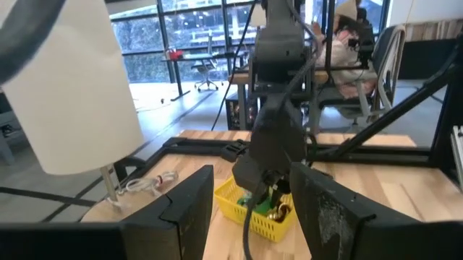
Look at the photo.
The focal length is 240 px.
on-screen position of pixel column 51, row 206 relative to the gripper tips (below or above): below
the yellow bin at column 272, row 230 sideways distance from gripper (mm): right: 54
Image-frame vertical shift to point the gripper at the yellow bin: down
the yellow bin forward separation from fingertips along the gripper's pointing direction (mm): 211
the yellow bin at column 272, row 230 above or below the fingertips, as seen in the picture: below
